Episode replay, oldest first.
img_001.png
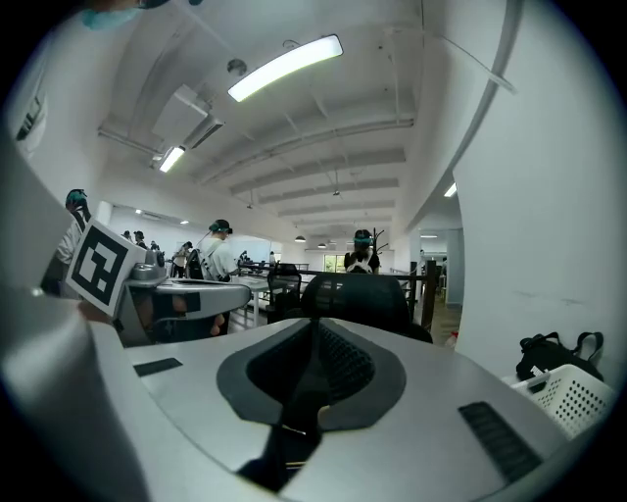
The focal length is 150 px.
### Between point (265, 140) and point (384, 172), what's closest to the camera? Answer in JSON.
{"estimate": "point (265, 140)"}

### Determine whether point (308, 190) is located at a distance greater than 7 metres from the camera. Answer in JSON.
{"estimate": false}

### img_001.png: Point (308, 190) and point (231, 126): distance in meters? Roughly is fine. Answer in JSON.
{"estimate_m": 3.0}

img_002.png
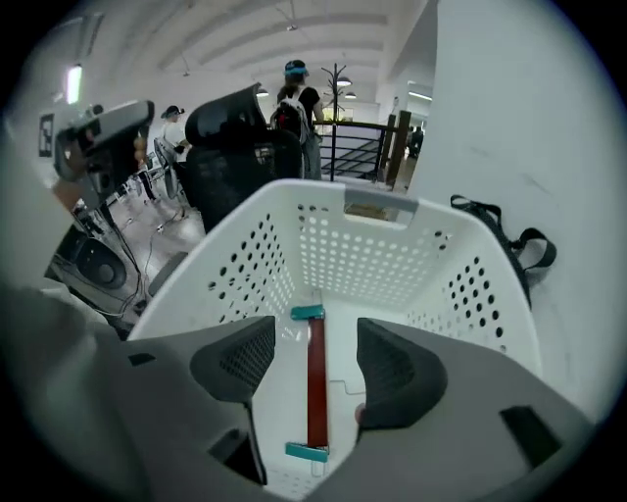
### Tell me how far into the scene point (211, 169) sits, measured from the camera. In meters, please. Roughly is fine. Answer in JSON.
{"estimate_m": 0.5}

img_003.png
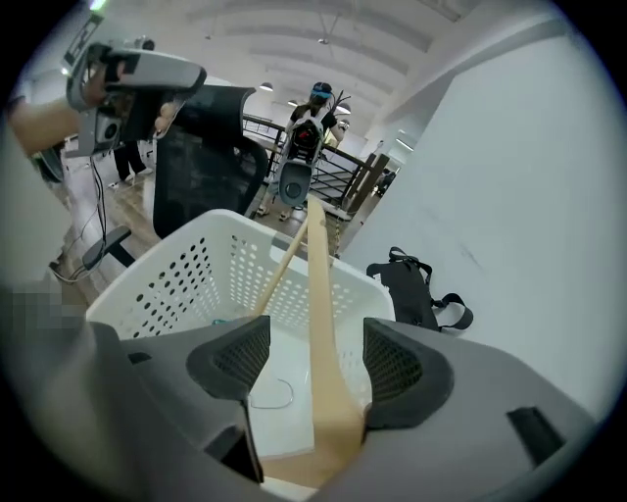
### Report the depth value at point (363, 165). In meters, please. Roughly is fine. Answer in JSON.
{"estimate_m": 2.0}

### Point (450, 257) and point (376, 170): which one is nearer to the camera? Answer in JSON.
{"estimate": "point (450, 257)"}

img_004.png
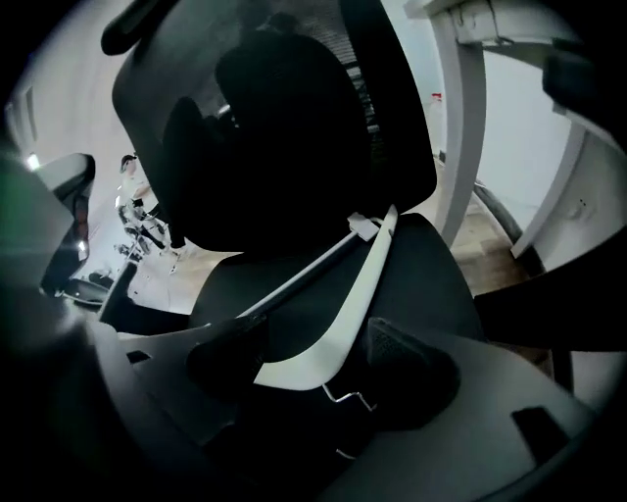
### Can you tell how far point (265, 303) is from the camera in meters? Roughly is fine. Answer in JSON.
{"estimate_m": 0.2}

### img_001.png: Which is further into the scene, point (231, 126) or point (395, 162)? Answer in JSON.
{"estimate": "point (395, 162)"}

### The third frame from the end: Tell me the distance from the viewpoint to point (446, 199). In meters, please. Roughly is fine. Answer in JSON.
{"estimate_m": 0.6}

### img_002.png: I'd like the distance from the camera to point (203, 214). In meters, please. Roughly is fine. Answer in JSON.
{"estimate_m": 0.6}

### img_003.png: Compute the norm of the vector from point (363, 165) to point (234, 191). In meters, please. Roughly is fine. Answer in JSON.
{"estimate_m": 2.2}

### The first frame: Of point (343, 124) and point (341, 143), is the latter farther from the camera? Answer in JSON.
{"estimate": true}

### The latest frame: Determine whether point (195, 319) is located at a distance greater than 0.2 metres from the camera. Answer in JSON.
{"estimate": true}

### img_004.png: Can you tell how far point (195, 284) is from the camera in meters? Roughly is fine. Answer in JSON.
{"estimate_m": 1.2}

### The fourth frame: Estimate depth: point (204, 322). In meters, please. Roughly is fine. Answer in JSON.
{"estimate_m": 0.2}

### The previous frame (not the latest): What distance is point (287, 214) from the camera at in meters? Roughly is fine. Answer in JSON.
{"estimate_m": 2.1}

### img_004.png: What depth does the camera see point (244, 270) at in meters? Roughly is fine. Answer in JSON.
{"estimate_m": 0.3}

